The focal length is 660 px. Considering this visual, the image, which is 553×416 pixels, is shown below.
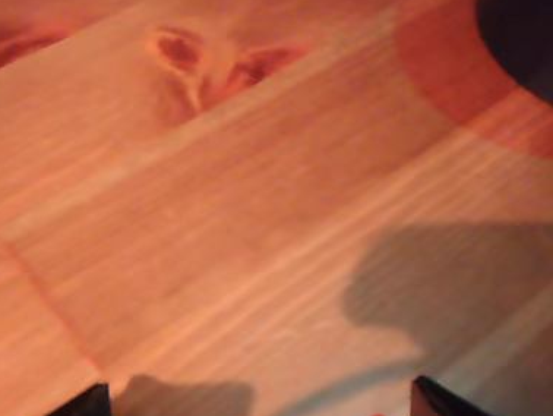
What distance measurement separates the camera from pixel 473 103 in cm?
19.8

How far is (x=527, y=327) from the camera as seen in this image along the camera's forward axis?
159mm

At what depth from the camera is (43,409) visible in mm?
134

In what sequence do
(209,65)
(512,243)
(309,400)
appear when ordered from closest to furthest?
(309,400) → (512,243) → (209,65)

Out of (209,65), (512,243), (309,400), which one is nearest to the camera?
(309,400)

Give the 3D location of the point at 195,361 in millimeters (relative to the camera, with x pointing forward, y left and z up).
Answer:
(144, 18, -34)

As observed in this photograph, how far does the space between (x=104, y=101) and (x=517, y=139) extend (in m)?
0.114

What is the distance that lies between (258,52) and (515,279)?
0.314 feet

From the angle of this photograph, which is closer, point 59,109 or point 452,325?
point 452,325

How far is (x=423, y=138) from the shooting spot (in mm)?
188

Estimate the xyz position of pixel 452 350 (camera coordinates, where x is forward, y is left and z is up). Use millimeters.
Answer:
(154, -40, -33)

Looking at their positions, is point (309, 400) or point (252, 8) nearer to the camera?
point (309, 400)

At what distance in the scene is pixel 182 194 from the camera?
16.8cm

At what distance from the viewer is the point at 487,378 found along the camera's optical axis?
15.1 cm

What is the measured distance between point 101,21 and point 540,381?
15.3cm

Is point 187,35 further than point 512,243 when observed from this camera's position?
Yes

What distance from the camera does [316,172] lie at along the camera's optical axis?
0.177m

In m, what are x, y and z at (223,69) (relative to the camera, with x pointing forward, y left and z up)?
(0.194, 0.016, 0.040)

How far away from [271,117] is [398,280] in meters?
0.058

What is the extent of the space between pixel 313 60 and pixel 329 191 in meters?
0.047

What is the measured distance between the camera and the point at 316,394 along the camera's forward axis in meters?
0.143

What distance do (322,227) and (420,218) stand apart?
2.6cm

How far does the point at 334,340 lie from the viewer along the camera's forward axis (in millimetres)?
151
